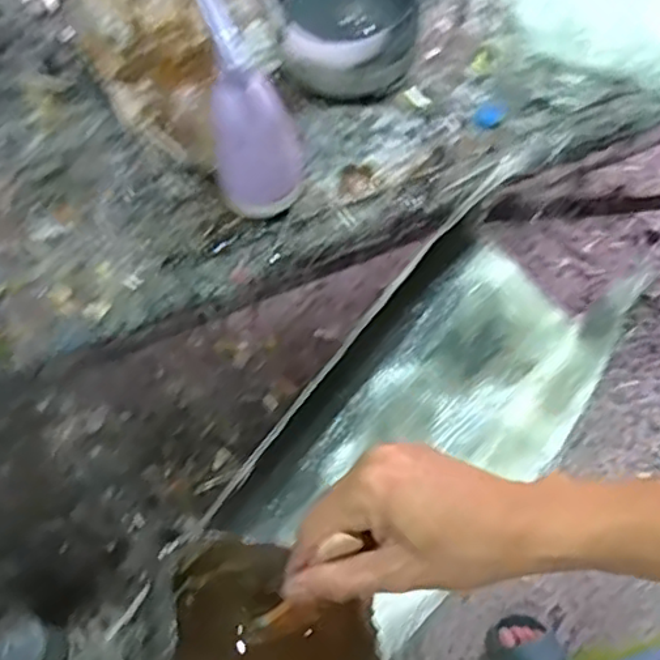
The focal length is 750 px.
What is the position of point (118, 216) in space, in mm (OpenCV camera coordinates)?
(-224, -120, 831)

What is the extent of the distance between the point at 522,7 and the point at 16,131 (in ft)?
2.000

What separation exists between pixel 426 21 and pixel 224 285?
17.02 inches

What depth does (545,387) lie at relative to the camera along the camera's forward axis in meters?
0.583

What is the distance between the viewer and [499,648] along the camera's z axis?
4.099 ft

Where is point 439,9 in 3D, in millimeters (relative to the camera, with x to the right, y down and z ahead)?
(134, -385, 932)

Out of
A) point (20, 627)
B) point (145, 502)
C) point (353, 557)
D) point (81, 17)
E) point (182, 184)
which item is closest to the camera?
point (353, 557)

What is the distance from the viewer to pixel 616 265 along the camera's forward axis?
1617 mm

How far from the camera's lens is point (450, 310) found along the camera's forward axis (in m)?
0.584

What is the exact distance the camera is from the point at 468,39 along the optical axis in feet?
3.001

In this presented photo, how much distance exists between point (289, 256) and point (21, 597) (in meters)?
0.914

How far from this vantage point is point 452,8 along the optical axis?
0.924 metres

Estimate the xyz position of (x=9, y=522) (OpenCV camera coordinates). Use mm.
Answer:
(-587, 355, 1404)

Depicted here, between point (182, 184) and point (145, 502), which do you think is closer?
point (182, 184)

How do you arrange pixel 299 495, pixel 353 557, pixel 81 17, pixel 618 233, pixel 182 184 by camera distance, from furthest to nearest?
1. pixel 618 233
2. pixel 81 17
3. pixel 182 184
4. pixel 299 495
5. pixel 353 557

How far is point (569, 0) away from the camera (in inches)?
35.42

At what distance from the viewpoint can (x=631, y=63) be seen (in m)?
0.888

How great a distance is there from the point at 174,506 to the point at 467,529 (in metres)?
1.139

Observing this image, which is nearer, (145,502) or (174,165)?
(174,165)

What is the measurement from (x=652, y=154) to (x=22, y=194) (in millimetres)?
1397

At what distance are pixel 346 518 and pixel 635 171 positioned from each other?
5.256ft

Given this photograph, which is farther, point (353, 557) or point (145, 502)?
point (145, 502)

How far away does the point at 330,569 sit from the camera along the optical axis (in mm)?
360
